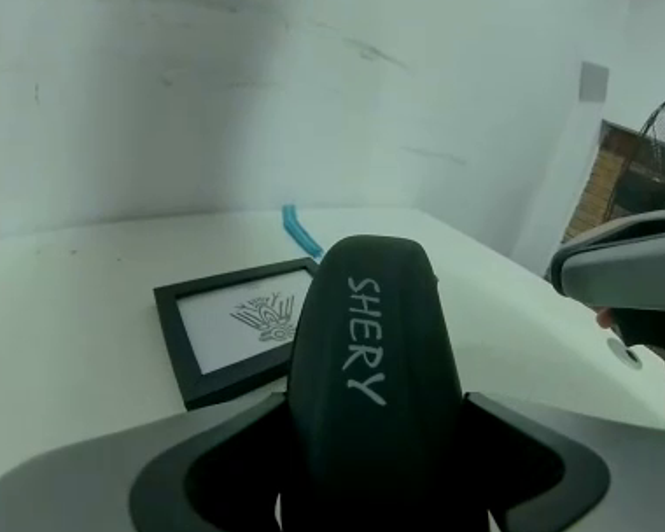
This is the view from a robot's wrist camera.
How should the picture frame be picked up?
Grip it gently by its black border and avoid pressing on the picture area.
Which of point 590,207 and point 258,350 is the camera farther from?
point 590,207
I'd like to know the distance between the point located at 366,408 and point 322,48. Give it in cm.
42.9 cm
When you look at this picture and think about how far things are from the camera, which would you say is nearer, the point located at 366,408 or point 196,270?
the point located at 366,408
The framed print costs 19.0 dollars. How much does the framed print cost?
The framed print costs 19.0 dollars.
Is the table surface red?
No, it's white.
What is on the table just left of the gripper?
A black picture frame
